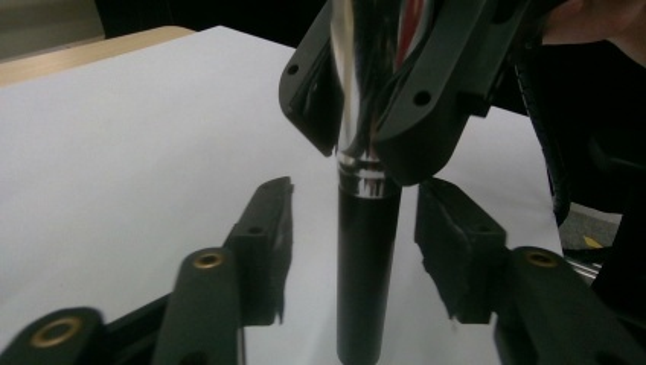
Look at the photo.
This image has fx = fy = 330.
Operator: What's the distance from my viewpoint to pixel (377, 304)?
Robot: 10.9 centimeters
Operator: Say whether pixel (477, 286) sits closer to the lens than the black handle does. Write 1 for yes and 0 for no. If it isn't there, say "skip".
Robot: 1
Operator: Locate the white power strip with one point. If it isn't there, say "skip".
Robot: skip
